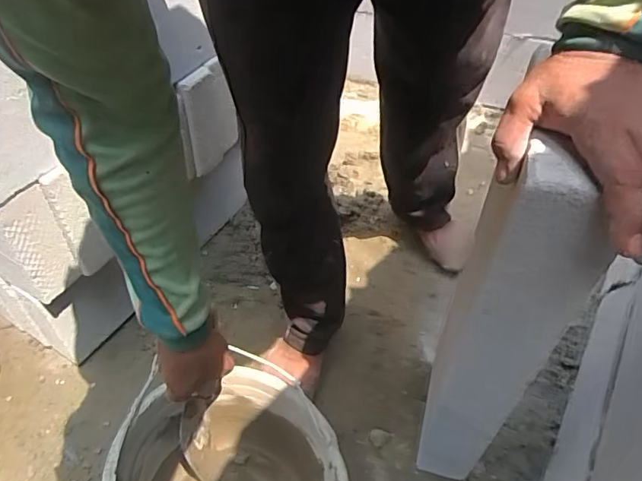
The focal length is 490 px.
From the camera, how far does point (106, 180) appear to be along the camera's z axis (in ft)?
1.200

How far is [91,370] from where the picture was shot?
2.829ft

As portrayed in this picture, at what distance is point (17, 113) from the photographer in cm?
58.1

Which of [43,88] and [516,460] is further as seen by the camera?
[516,460]

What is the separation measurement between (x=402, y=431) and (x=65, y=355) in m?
0.620

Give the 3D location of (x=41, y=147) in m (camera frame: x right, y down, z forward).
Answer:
(-0.374, -0.124, 0.620)

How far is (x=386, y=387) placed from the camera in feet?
2.884

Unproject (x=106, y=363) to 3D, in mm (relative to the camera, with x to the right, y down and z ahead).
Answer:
(-408, 234, 878)

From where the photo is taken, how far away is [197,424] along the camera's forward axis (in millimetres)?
643

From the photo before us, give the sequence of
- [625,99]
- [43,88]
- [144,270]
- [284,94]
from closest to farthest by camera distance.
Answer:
1. [43,88]
2. [625,99]
3. [144,270]
4. [284,94]

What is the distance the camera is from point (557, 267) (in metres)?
0.396

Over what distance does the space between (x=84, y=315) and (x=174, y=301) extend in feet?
1.578

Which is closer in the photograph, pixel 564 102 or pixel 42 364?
pixel 564 102

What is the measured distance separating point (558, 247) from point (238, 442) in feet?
1.773

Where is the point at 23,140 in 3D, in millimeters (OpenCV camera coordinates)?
(-383, -129, 595)

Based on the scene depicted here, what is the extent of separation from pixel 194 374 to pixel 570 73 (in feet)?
1.400

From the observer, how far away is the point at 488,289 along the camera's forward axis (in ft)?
1.437

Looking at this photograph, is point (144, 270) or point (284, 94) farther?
point (284, 94)

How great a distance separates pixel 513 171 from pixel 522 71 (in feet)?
3.499

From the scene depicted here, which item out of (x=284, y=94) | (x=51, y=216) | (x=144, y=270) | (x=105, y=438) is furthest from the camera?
(x=105, y=438)

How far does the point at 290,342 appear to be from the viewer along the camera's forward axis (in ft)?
2.883

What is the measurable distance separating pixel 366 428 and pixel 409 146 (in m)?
0.496

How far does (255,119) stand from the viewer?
565 millimetres
